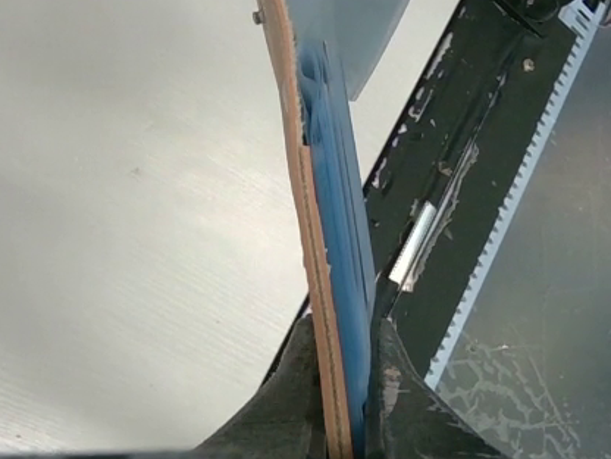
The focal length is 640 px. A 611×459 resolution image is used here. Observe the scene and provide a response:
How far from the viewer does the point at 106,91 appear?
0.413 m

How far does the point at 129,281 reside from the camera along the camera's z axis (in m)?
0.411

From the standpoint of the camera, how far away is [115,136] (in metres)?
0.413

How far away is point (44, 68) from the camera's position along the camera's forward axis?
0.400 m

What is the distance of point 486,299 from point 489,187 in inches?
3.64

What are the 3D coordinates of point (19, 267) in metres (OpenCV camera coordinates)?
(-0.168, 0.023, 0.389)

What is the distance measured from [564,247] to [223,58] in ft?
1.085

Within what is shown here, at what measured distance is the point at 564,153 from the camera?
55.1 cm

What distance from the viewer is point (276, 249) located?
1.472 feet

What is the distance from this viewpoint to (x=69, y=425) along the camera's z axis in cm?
39.4

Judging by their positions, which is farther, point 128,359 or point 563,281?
point 563,281

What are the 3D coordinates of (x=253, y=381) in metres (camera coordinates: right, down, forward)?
(-0.035, 0.105, 0.437)

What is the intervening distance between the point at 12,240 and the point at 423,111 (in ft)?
1.000

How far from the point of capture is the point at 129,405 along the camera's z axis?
407 millimetres

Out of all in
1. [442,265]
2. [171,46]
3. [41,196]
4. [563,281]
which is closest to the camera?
[41,196]

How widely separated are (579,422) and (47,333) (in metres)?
0.441

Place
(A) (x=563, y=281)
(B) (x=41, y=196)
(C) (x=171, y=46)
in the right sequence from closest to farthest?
(B) (x=41, y=196)
(C) (x=171, y=46)
(A) (x=563, y=281)

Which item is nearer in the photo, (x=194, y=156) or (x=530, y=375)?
(x=194, y=156)

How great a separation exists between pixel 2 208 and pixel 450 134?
0.324 m

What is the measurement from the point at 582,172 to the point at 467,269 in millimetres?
154

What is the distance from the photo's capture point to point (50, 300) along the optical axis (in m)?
0.394

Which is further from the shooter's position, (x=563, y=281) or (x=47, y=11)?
(x=563, y=281)

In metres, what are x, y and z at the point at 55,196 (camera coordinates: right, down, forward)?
(-0.151, -0.020, 0.398)
